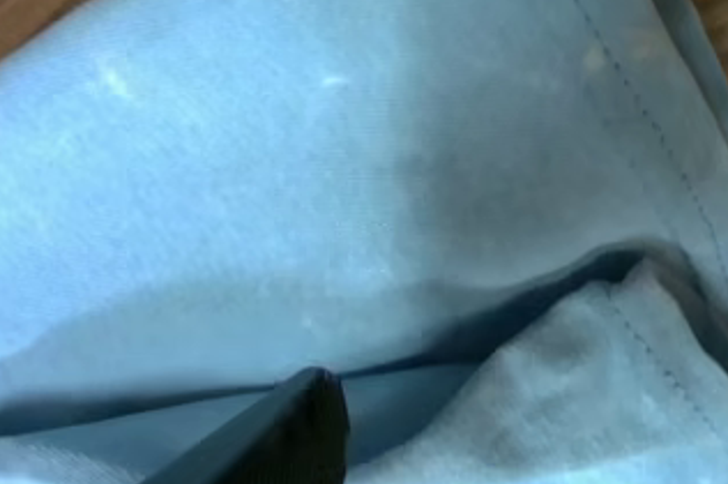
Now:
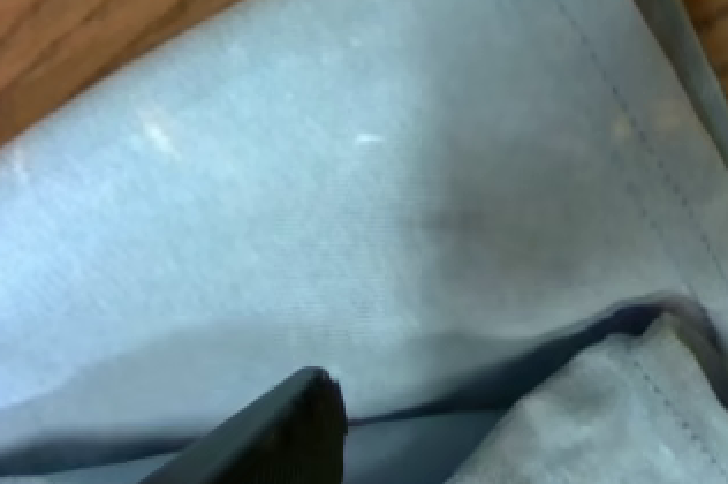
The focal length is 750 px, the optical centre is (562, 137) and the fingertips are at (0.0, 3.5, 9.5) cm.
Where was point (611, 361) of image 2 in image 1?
[591, 308]
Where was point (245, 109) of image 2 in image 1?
[204, 50]
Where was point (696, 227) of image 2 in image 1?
[677, 167]
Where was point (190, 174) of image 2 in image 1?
[150, 121]
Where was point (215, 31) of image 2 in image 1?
out of view
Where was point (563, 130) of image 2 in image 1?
[535, 64]
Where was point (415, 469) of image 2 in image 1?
[390, 422]
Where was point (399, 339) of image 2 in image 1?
[373, 290]
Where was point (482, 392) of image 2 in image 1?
[460, 343]
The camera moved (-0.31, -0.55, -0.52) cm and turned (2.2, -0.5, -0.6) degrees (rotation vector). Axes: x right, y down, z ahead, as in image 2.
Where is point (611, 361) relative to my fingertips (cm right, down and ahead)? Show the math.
Match in image 1: (591, 308)
Lens distortion: small
Without the rotation = (591, 308) rotated by (-2.2, 0.5, 0.6) degrees = (596, 339)
Shift in y = 339 − 361 = -22 px
Pixels from centre = 339 − 137 = 202 px
Depth = (focal length × move down − pixels from centre × move ahead) / shift = (750 × (-0.55) − 202 × (-0.52)) / (-22) = (-412.5 − (-105.04)) / (-22) = -307.46 / (-22) = 14.0 cm
Right of the camera = (x − centre x) × depth / focal length = (611 − 562) × 14.0 / 750 = 0.9 cm
Down from the camera = (y − centre y) × depth / focal length = (361 − 137) × 14.0 / 750 = 4.2 cm
From the fingertips = (right, down, depth) − fingertips = (0.9, 4.2, 14.0) − (0.0, 3.5, 9.5) = (0.9, 0.7, 4.5) cm
Between the fingers? no
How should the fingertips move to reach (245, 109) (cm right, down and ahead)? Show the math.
Match in image 1: (204, 50)
Lens distortion: small
Without the rotation = (204, 50) rotated by (-2.2, 0.5, 0.6) degrees = (214, 76)
Shift in y = 76 − 109 = -33 px
Pixels from centre = 76 − 137 = -61 px
Depth = (focal length × move down − pixels from centre × move ahead) / shift = (750 × (-0.55) − (-61) × (-0.52)) / (-33) = (-412.5 − 31.72) / (-33) = -444.22 / (-33) = 13.5 cm
Right of the camera = (x − centre x) × depth / focal length = (245 − 562) × 13.5 / 750 = -5.7 cm
Down from the camera = (y − centre y) × depth / focal length = (109 − 137) × 13.5 / 750 = -0.5 cm
From the fingertips = (right, down, depth) − fingertips = (-5.7, -0.5, 13.5) − (0.0, 3.5, 9.5) = (-5.7, -4.0, 4.0) cm
Between the fingers? no
